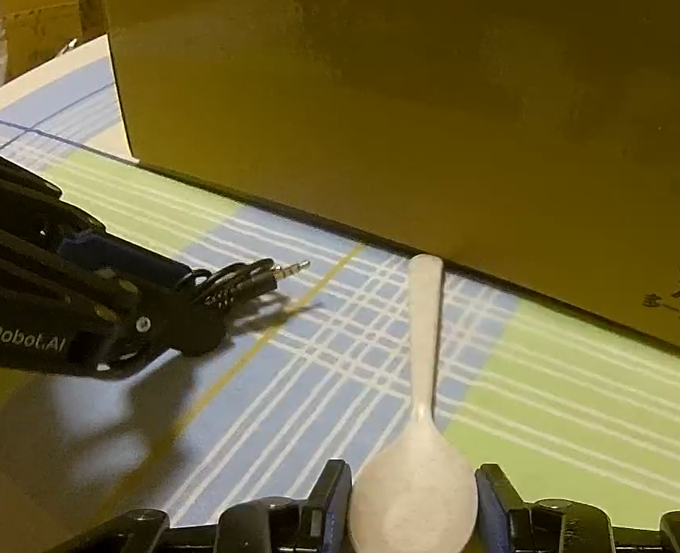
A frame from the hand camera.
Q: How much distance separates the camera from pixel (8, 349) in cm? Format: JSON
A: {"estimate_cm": 12.4}
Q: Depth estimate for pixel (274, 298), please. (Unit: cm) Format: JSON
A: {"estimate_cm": 23.8}
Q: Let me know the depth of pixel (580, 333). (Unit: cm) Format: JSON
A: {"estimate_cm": 21.6}
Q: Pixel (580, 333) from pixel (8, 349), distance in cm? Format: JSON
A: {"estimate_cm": 19.4}
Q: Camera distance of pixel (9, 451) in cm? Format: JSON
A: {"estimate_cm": 17.9}
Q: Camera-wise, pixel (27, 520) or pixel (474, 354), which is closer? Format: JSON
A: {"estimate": "pixel (27, 520)"}
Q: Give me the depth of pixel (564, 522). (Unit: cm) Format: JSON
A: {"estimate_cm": 8.2}
